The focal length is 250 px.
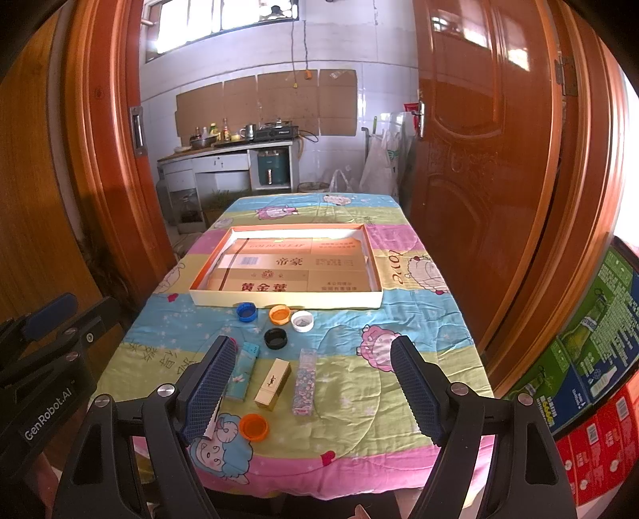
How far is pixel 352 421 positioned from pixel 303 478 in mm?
80

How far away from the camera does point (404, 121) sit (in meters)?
1.846

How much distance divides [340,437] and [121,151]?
0.517 metres

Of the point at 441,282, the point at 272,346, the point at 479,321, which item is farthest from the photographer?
the point at 479,321

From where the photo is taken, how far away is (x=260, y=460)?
187 millimetres

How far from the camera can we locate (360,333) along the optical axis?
0.325 m

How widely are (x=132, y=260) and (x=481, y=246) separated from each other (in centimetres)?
87.2

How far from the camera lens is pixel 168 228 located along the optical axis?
87.48 inches

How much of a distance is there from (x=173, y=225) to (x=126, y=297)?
229.4 cm

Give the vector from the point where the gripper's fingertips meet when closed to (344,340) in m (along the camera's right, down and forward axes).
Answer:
(0.037, 0.050, 0.184)

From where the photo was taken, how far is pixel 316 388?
258 millimetres

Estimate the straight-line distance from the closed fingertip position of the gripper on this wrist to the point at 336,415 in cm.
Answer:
15.2

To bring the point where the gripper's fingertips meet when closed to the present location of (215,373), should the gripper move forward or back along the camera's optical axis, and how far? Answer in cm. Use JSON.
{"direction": "back", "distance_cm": 4.1}

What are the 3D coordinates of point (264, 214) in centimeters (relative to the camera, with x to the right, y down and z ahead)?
(-14.3, -16.9, 68.1)

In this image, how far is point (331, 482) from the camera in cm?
16.9

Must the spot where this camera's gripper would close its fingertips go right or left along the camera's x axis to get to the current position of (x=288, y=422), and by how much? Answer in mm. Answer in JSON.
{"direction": "left", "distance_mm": 29}

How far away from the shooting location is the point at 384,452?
19.0 cm

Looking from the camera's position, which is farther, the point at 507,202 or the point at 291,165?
the point at 291,165

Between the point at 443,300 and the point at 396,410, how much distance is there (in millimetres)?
215

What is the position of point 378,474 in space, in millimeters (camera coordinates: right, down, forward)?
(61, 192, 172)

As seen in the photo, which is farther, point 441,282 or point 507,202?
point 507,202

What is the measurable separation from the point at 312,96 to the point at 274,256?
6.675 feet

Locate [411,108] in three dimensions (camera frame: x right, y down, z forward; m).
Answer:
(0.703, -1.197, 1.396)

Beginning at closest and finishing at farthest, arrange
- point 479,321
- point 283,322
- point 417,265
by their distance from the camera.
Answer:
point 283,322, point 417,265, point 479,321

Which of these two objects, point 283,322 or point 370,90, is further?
point 370,90

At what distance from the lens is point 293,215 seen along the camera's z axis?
66.1cm

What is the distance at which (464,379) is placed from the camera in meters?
0.247
